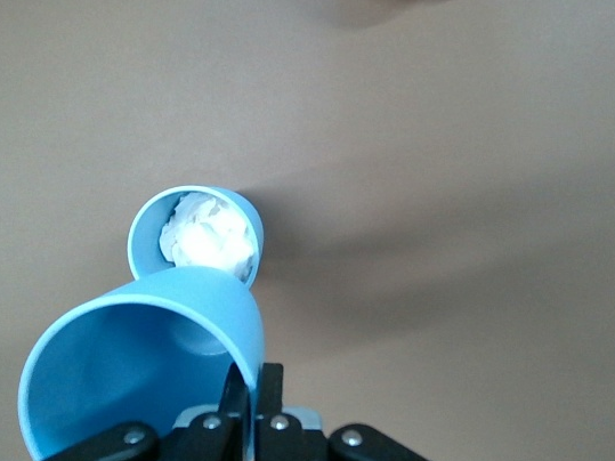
<question>How far back from the lens is pixel 428,344, in m? No need to be exact.</question>
<answer>0.37 m</answer>
<question>Find the distance between pixel 320,140 and the camera. Report lengths in m. No need to be exact.</question>
<answer>0.35 m</answer>
<question>How far is pixel 504,54 from me, looking through this camera, in m? No need to be exact.</question>
<answer>0.34 m</answer>
<question>depth of pixel 514,395
Report lengths in m. No need to be exact.</question>
<answer>0.38 m</answer>
<question>What distance separates pixel 577,390 from the camera, in m? No need to be exact.</question>
<answer>0.38 m</answer>
<question>What distance is pixel 21,45 from the camera at, in m? No need to be exact.</question>
<answer>0.35 m</answer>
